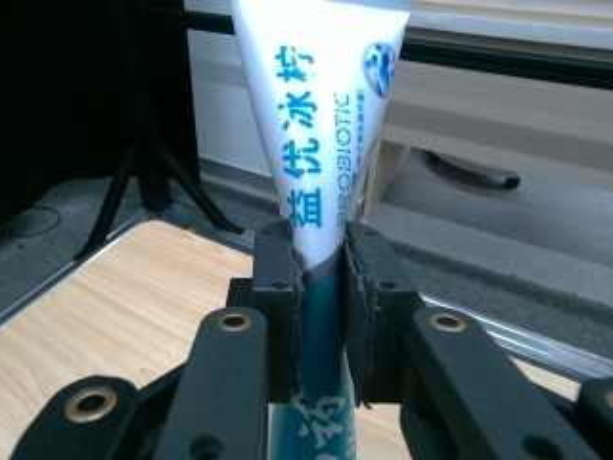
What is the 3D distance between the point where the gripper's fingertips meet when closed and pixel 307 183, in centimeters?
2.7

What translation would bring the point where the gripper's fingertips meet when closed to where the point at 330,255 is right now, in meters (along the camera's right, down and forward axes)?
(0.004, -0.001, -0.017)

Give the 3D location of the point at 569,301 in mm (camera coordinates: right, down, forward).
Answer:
(790, 216, 1300)

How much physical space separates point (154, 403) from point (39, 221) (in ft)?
5.677

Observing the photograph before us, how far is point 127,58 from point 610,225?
1.772 m

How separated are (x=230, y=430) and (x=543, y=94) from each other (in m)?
1.313

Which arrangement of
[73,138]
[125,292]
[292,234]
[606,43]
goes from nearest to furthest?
[292,234] < [125,292] < [606,43] < [73,138]

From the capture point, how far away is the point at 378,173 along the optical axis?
1548mm

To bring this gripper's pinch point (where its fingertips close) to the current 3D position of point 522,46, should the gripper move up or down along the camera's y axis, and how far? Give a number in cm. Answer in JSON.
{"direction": "up", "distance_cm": 42.4}

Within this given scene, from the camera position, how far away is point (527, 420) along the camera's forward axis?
0.169ft

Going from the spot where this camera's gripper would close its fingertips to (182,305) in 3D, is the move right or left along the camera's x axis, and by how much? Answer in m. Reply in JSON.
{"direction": "left", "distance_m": 0.134}

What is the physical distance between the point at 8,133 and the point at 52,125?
14.4cm

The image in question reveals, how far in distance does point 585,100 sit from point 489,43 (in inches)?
12.51

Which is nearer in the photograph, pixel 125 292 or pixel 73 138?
pixel 125 292

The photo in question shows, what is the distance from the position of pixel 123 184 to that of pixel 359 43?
146.7 cm

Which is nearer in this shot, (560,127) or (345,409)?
(345,409)

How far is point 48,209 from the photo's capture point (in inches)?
60.89

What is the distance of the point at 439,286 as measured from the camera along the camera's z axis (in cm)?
132.4

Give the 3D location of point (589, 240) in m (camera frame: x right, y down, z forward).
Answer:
(0.997, 0.037, 1.534)

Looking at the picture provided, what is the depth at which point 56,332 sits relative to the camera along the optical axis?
402mm

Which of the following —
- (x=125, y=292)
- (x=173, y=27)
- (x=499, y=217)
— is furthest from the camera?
(x=499, y=217)

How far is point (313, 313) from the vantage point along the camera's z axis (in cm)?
9.5

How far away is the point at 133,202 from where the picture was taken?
1.632m

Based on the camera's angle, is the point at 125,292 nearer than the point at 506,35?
Yes

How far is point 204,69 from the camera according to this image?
1.493 m

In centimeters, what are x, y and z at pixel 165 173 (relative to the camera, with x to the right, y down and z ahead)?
(-52.0, -20.8, 150.3)

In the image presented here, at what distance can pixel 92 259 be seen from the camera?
48.7 centimetres
